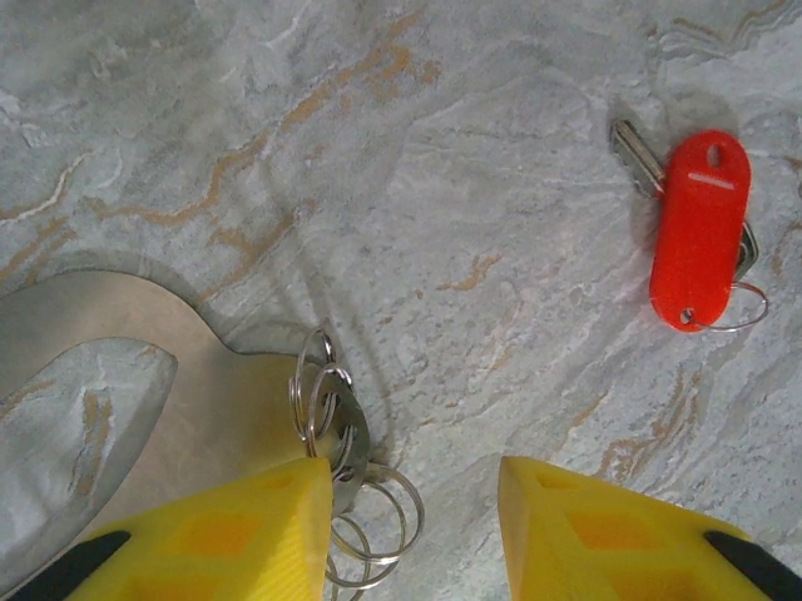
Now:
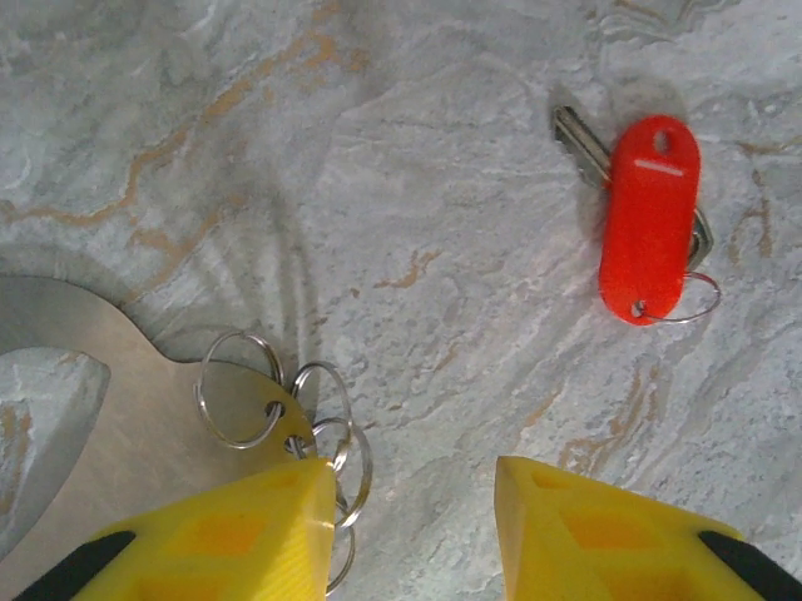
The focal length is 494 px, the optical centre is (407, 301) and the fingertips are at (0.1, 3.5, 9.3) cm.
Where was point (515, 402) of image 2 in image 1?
[564, 402]
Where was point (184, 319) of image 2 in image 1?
[258, 315]
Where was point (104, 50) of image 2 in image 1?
[195, 57]
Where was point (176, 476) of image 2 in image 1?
[236, 463]
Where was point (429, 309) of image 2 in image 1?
[487, 312]
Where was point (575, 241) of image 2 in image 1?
[627, 249]
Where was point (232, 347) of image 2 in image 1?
[300, 343]
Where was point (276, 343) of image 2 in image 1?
[342, 341]
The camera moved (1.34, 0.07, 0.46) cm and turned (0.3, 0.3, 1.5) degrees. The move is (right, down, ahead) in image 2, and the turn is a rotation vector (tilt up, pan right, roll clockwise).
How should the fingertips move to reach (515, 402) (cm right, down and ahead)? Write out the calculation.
Match in image 1: (564, 402)
Lens distortion: small
With the camera's turn undone = (564, 402) rotated by (-0.3, -0.3, -1.5) degrees = (564, 400)
Disparity in x = 564 - 515 = 49 px
Pixels from centre = 564 - 407 = 157 px
Depth = (focal length * move right - pixels from centre * move ahead) / disparity = (494 * 1.34 - 157 * 0.46) / 49 = (661.96 - 72.22) / 49 = 589.74 / 49 = 12.0 cm
Right of the camera = (x - centre x) * depth / focal length = (515 - 407) * 12.0 / 494 = 2.6 cm
Down from the camera = (y - centre y) * depth / focal length = (402 - 301) * 12.0 / 494 = 2.5 cm
From the fingertips = (right, down, depth) - fingertips = (2.6, 2.5, 12.0) - (0.1, 3.5, 9.3) = (2.5, -1.0, 2.7) cm
Would the fingertips close on that exact spot? no
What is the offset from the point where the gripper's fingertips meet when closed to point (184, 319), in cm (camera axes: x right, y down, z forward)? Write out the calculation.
Match in image 1: (258, 315)
Lens distortion: small
With the camera's turn undone = (258, 315) rotated by (-0.3, -0.3, -1.5) degrees = (256, 322)
Disparity in x = 256 - 184 = 72 px
Pixels from centre = 256 - 407 = -151 px
Depth = (focal length * move right - pixels from centre * move ahead) / disparity = (494 * 1.34 - (-151) * 0.46) / 72 = (661.96 - (-69.46)) / 72 = 731.42 / 72 = 10.2 cm
Right of the camera = (x - centre x) * depth / focal length = (184 - 407) * 10.2 / 494 = -4.6 cm
Down from the camera = (y - centre y) * depth / focal length = (319 - 301) * 10.2 / 494 = 0.4 cm
From the fingertips = (right, down, depth) - fingertips = (-4.6, 0.4, 10.2) - (0.1, 3.5, 9.3) = (-4.7, -3.1, 0.9) cm
Would the fingertips close on that exact spot? no
